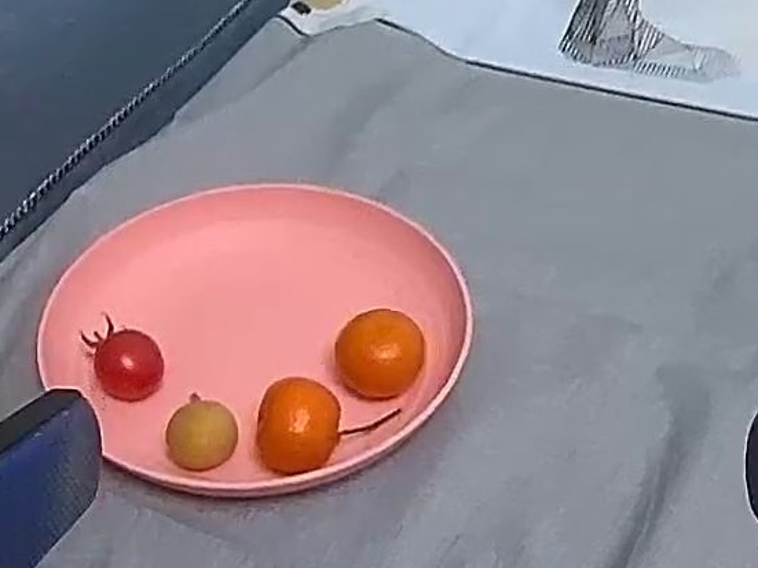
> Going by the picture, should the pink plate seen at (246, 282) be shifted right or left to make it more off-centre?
left
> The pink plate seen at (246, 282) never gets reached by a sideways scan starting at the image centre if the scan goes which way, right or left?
right
